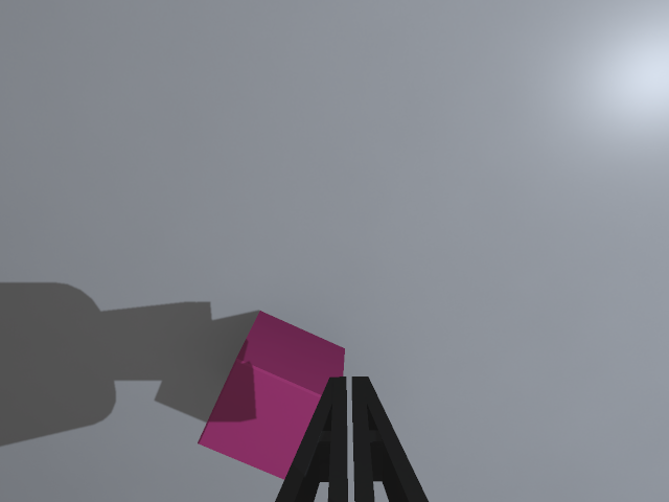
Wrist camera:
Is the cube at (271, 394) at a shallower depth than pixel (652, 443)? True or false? True
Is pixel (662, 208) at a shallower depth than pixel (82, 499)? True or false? True
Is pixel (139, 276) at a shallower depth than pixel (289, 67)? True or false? False
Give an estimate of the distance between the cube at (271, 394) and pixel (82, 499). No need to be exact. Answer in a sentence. My estimate is 13 cm.
